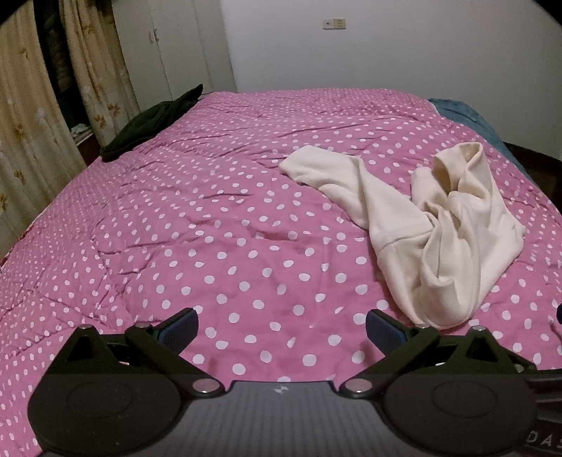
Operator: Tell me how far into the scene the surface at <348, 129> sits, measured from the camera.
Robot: approx. 0.403 metres
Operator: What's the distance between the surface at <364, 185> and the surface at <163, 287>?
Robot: approx. 0.243 metres
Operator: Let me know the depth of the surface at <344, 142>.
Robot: approx. 0.382 metres
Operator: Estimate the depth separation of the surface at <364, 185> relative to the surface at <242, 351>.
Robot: approx. 0.083 metres
